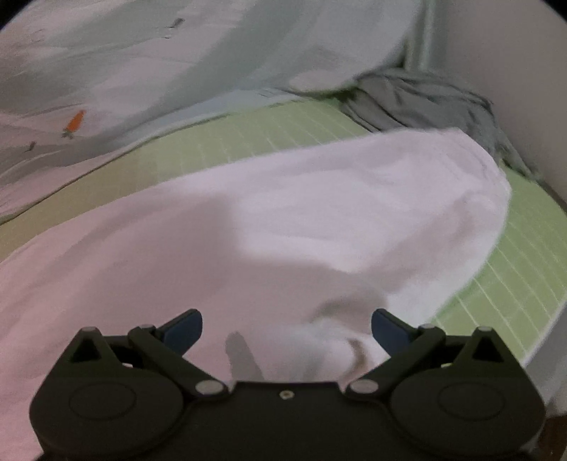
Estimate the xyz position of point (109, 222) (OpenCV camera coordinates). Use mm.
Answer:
(-221, -30, 270)

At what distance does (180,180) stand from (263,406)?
1.083ft

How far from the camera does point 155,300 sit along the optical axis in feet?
0.677

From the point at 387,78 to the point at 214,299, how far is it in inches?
20.54

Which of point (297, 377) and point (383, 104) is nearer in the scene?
point (297, 377)

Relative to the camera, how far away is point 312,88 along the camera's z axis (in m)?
0.505

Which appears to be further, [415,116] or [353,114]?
[353,114]

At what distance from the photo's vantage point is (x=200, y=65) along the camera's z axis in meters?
0.411

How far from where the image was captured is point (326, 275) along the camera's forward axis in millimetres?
223

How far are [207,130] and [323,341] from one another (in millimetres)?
442

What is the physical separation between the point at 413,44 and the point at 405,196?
65.6 centimetres

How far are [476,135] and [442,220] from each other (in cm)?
26.3

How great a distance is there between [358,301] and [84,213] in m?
0.353

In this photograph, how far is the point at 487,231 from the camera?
0.232m

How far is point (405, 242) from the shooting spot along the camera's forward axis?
0.241m

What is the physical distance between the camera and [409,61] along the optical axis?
604 millimetres

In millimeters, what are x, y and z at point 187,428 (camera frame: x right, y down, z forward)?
(-20, 36, 41)

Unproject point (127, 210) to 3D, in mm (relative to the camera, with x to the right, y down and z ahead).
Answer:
(-204, -45, 286)

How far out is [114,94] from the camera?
371 millimetres

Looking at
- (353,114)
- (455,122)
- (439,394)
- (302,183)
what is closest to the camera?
(439,394)

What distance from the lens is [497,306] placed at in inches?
8.31

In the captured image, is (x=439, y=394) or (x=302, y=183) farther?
(x=302, y=183)

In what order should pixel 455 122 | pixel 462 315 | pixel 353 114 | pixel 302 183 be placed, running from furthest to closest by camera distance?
pixel 353 114
pixel 455 122
pixel 302 183
pixel 462 315
